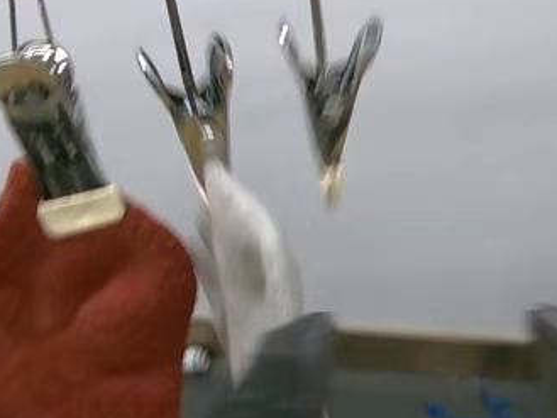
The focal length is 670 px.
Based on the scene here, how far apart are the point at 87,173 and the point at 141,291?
0.049m

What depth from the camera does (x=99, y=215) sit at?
0.781 feet

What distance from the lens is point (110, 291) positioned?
25.3 centimetres

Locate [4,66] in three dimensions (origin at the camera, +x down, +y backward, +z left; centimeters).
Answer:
(-3.9, -19.8, 7.5)

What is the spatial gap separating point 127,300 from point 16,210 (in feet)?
0.160

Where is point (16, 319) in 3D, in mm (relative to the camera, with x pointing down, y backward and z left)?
(41, -258, 97)

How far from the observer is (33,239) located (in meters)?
0.243

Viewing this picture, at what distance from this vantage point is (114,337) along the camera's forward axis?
254 millimetres

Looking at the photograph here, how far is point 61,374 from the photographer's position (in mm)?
260

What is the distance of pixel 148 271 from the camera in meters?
0.252

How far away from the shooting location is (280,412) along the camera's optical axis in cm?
7.2

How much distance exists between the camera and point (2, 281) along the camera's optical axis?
25.2 centimetres

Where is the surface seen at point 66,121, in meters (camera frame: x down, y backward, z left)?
(-0.027, -0.215, 0.064)

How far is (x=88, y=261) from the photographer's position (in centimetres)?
24.7
